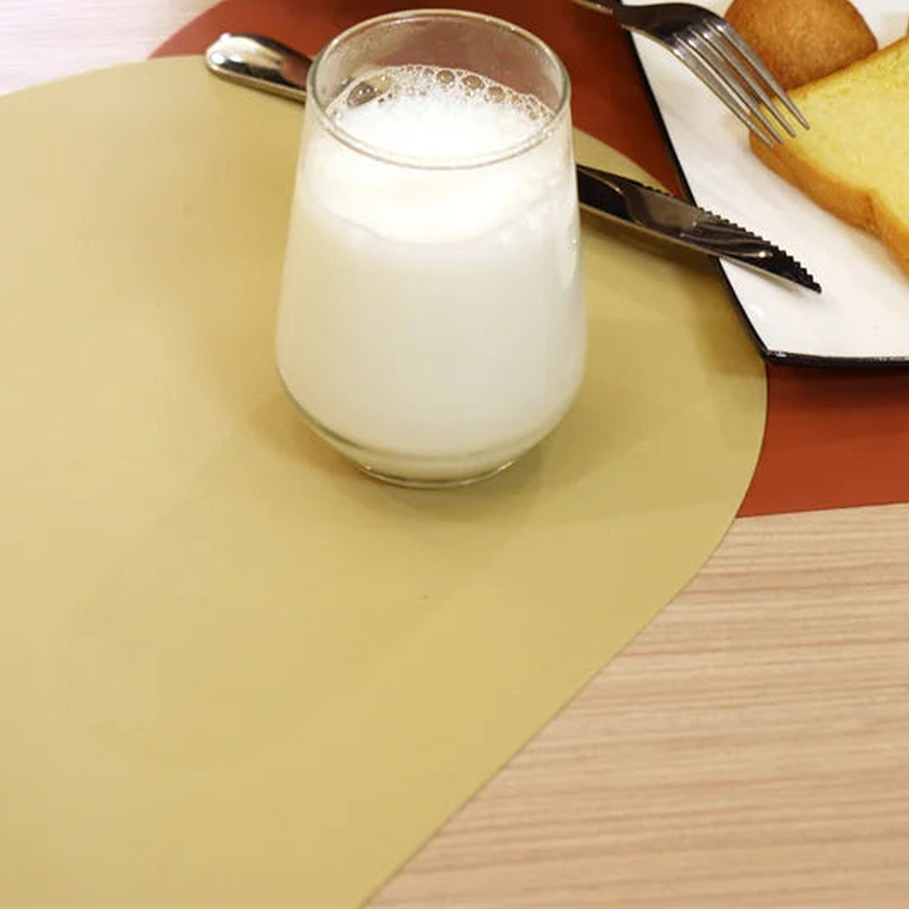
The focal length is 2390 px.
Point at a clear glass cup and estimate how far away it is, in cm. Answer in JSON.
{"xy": [434, 249], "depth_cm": 59.9}
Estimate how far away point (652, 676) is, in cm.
61.5
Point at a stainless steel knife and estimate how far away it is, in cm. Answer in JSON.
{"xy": [589, 181], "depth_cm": 74.3}
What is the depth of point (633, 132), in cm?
79.6
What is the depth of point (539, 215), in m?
0.611
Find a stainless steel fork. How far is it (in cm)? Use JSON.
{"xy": [684, 43], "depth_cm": 77.2}
